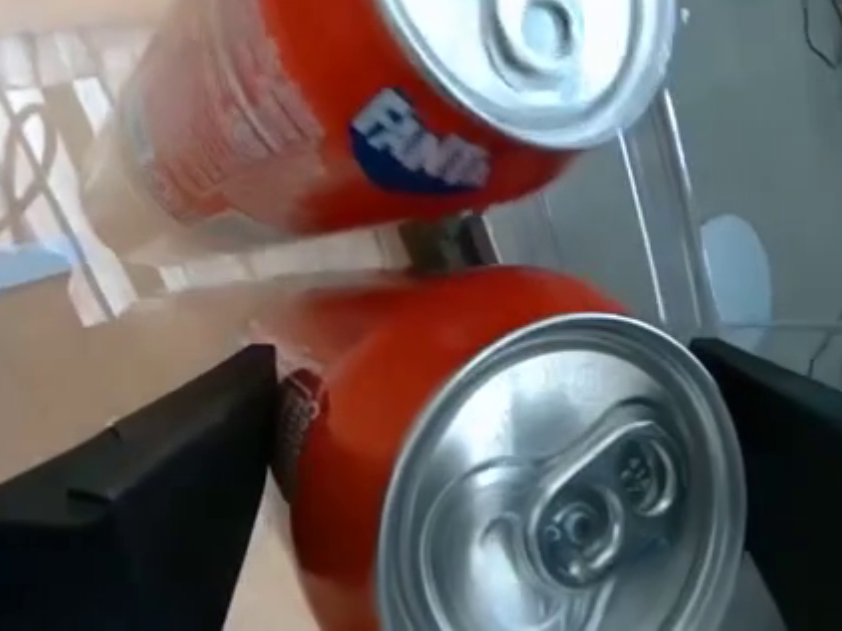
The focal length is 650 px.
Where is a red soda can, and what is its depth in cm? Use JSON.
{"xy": [511, 472], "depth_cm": 7.9}
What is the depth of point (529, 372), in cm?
8.0
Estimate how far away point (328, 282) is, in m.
0.205
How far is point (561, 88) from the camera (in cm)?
7.7
